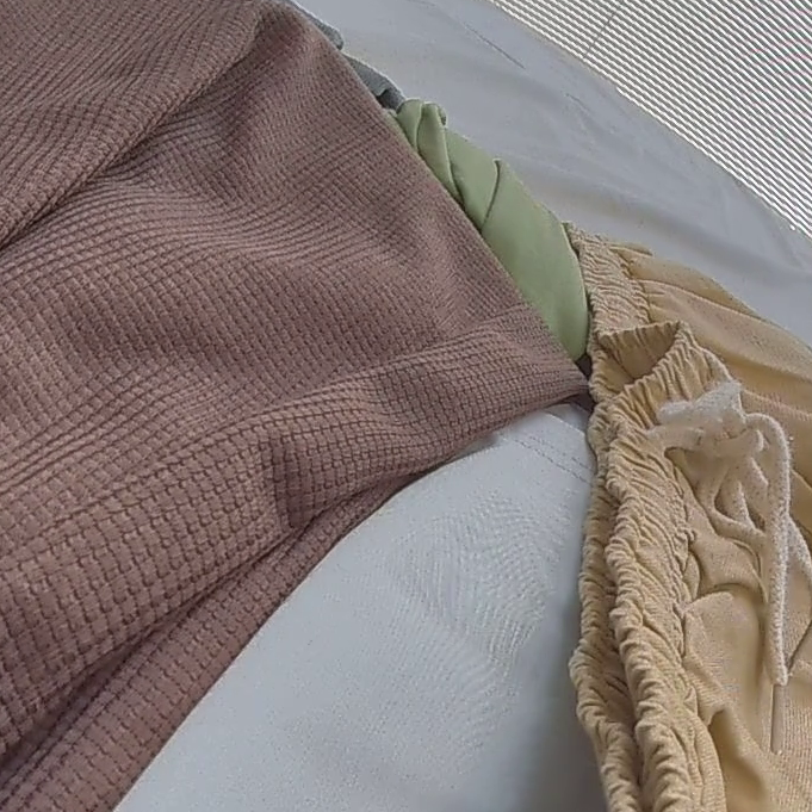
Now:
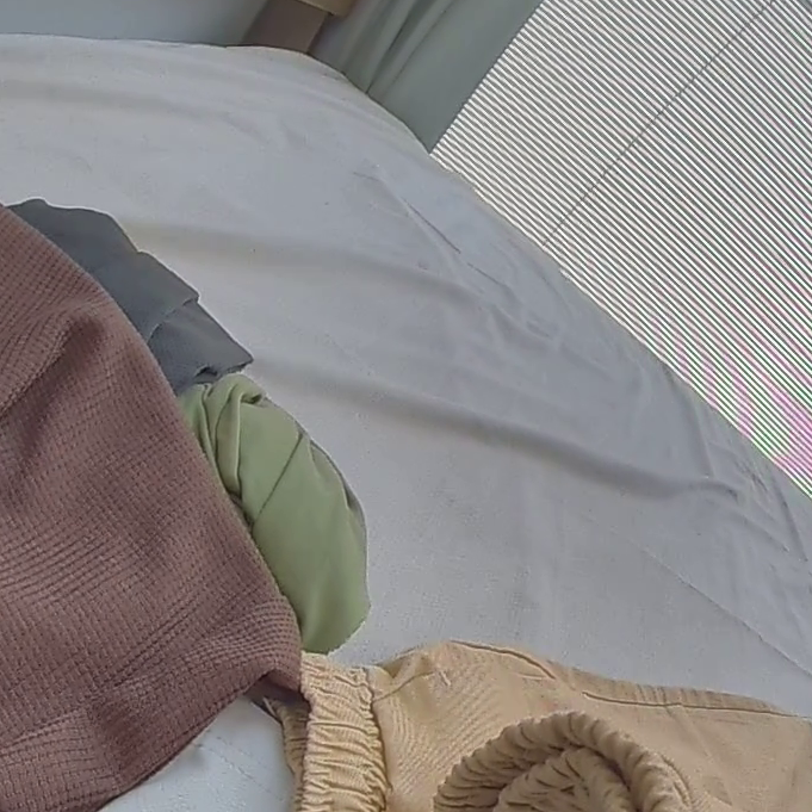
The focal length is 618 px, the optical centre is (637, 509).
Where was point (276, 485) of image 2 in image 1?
[494, 197]
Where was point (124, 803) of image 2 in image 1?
[430, 483]
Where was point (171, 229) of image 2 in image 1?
hidden
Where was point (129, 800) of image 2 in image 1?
[435, 481]
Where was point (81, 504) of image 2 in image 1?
[311, 182]
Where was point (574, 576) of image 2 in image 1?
hidden
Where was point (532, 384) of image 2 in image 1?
[625, 190]
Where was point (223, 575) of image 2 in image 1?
[474, 264]
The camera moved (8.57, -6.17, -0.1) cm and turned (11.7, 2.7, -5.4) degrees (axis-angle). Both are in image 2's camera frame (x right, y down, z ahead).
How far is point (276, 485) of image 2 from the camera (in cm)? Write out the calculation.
In image 1: (494, 197)
Lens distortion: too large to triangulate
Depth by eye ≈ 21.6 cm
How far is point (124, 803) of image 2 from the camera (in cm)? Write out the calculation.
In image 1: (430, 483)
Lens distortion: too large to triangulate
Depth by eye ≈ 12.4 cm
